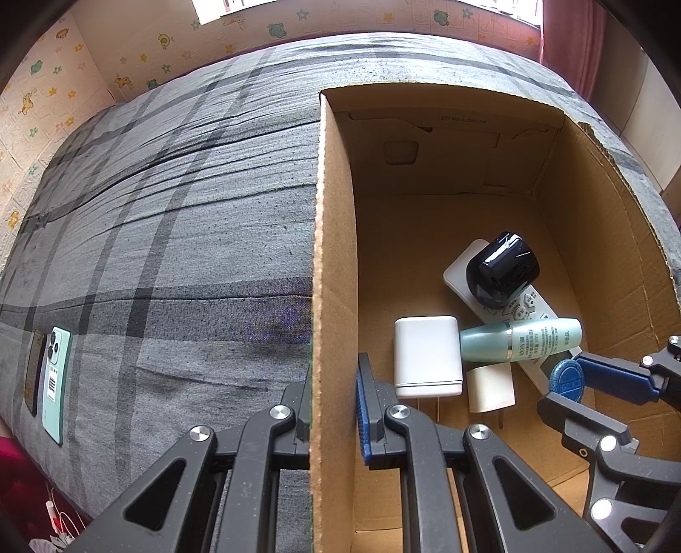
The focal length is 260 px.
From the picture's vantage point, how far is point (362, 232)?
0.219 m

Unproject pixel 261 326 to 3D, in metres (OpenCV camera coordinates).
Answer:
(-0.058, 0.025, 0.197)

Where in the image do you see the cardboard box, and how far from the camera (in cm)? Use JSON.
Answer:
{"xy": [332, 255], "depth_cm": 9.7}

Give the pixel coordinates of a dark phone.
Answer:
(34, 370)

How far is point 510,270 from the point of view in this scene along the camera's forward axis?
12.8 cm

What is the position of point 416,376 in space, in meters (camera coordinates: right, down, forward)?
(0.047, 0.048, 0.144)

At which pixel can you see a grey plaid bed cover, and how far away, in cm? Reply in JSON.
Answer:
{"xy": [170, 213], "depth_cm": 27.0}

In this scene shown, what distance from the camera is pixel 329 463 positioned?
0.067m

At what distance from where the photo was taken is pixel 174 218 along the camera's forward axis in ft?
0.869

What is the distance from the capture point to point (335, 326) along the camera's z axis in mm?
90

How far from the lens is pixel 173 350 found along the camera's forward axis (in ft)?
0.640

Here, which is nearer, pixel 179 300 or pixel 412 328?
pixel 412 328

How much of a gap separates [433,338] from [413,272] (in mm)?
64

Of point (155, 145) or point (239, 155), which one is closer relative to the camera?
point (239, 155)

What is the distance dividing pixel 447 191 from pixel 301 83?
1.262 ft

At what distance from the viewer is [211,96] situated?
416 millimetres

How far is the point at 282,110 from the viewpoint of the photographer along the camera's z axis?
0.342m

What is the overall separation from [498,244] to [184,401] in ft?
0.837

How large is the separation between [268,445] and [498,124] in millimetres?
257

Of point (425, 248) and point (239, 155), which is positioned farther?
point (239, 155)
